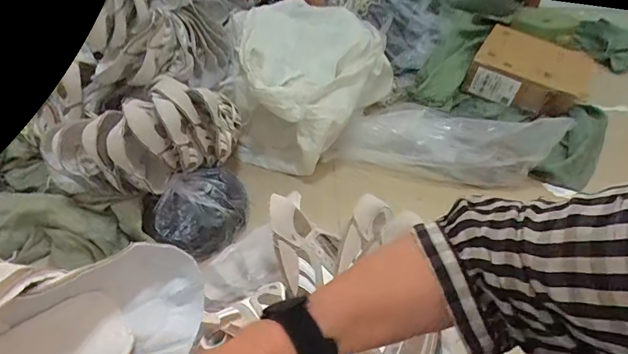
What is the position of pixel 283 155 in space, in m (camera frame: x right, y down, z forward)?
(-0.086, -0.060, 1.174)

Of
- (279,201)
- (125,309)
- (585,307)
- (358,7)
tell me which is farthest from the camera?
(358,7)

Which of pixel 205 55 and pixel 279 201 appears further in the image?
pixel 205 55

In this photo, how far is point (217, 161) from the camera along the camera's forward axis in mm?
1060

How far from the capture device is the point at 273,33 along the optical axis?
3.421 feet

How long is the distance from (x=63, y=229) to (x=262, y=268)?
0.456m

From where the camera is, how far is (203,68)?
1163 mm

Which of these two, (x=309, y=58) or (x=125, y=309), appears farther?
(x=309, y=58)

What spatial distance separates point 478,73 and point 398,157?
0.352 metres

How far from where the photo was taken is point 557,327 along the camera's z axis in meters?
0.265

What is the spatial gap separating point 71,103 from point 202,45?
0.370 m

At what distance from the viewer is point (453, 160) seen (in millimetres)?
1101

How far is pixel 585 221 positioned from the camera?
238 mm

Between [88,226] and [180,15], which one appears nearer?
[88,226]

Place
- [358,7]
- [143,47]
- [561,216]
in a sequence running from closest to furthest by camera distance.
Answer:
[561,216] < [143,47] < [358,7]

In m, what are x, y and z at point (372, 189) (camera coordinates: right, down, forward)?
(0.160, 0.035, 1.158)

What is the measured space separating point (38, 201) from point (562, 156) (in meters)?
1.363

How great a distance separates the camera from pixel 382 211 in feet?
2.193

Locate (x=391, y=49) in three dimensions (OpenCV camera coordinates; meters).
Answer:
(0.271, -0.445, 1.471)

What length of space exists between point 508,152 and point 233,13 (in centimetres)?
94.1

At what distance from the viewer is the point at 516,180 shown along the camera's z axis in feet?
3.713

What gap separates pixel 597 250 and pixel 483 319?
4.22 inches

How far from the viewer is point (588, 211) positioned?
0.242 metres
